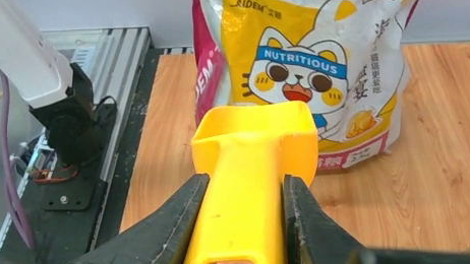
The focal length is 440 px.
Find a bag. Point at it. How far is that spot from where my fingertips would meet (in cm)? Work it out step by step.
Where the fingertips would meet: at (239, 187), depth ≈ 14.9 cm
Bag: at (304, 25), depth ≈ 41.7 cm
Forward = object depth - fingertip depth = 41.7 - 14.9 = 26.8 cm
Right of the fingertips ≈ 5.1 cm
Down from the fingertips ≈ -12.2 cm
Distance = √(forward² + right² + down²) = √(26.8² + 5.1² + (-12.2)²) = 29.9 cm
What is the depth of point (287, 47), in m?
0.440
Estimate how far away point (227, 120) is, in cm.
19.5
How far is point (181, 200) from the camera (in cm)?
11.7
